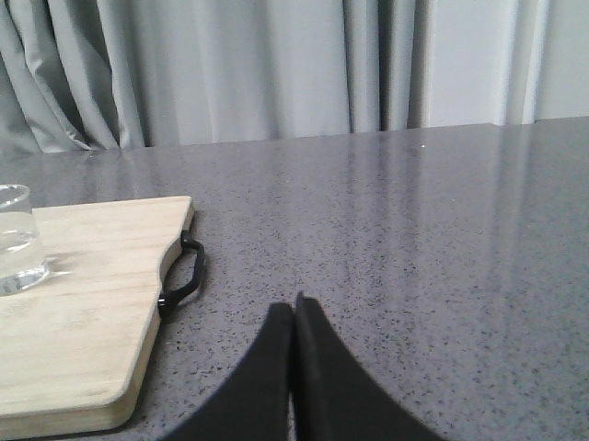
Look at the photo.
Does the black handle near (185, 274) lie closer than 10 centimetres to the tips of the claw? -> no
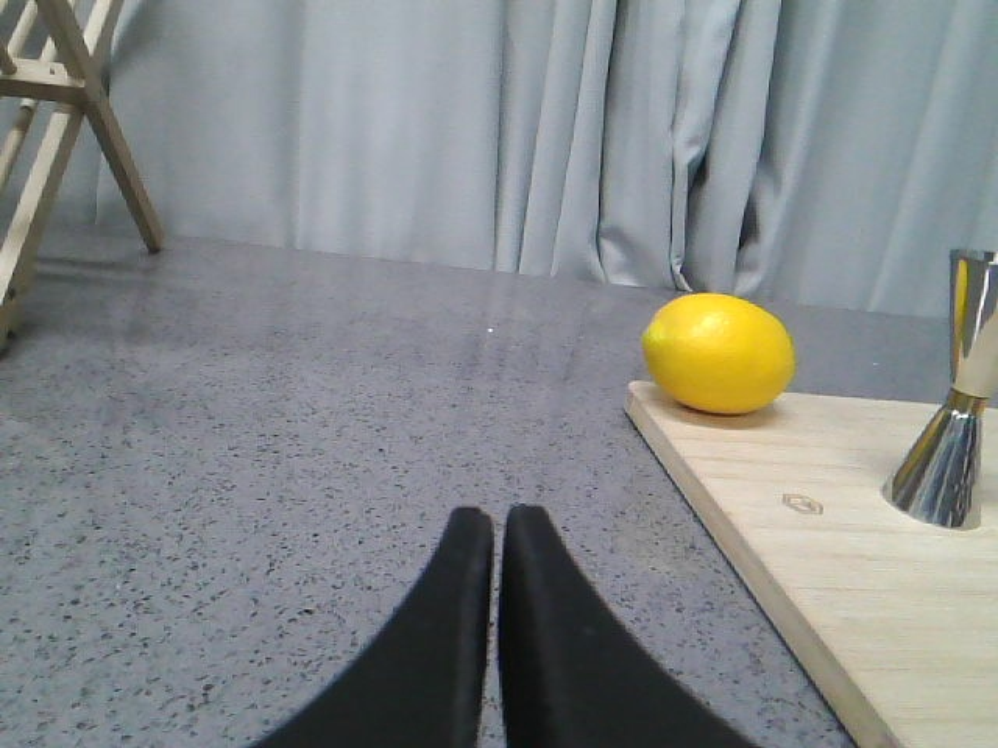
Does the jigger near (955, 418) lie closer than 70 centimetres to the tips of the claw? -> yes
